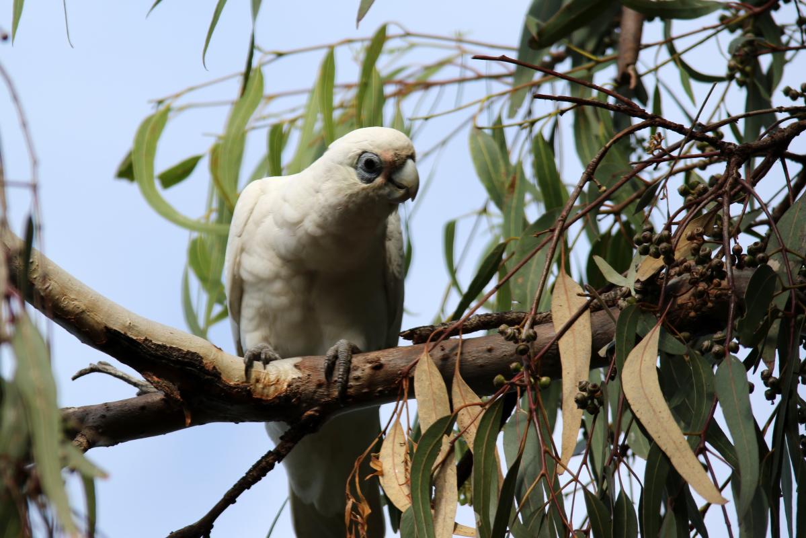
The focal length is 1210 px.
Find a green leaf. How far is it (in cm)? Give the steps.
Position in the image: (42, 413)
Endpoints: (21, 311), (66, 532)
Size in pixels = √((66 - 21)² + (532 - 311)²) = 226 px
True size ≈ 13.1 cm
Depth = focal length · true size / size in pixels = 1210 · 13.1 / 226 = 70.1 cm
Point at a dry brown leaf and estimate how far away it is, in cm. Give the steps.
Position in the image: (571, 356)
Endpoints: (564, 270), (564, 469)
Size in pixels = 469 - 270 = 199 px
True size ≈ 16.6 cm
Depth = focal length · true size / size in pixels = 1210 · 16.6 / 199 = 100.9 cm
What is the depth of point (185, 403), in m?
1.100
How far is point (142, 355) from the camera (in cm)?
104.4
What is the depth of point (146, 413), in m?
1.107
